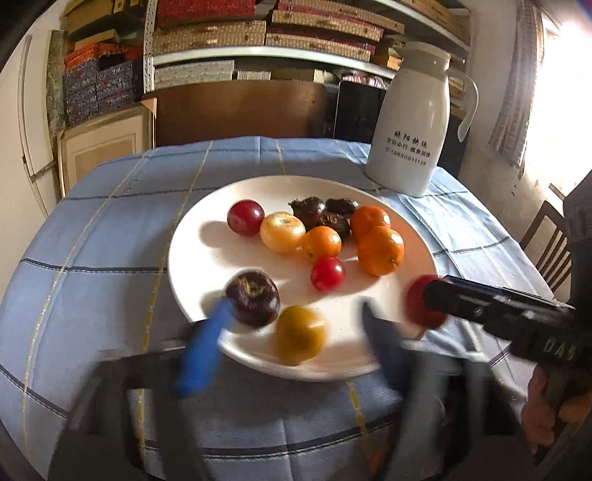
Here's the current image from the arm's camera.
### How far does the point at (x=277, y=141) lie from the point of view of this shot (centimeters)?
51.3 cm

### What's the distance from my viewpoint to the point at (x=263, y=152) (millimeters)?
457 mm

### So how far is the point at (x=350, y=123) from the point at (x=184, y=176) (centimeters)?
94.2 cm

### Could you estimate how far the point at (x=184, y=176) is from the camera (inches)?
13.9 in

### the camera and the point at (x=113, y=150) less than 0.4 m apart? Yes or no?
no

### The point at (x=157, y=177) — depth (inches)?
13.7 in

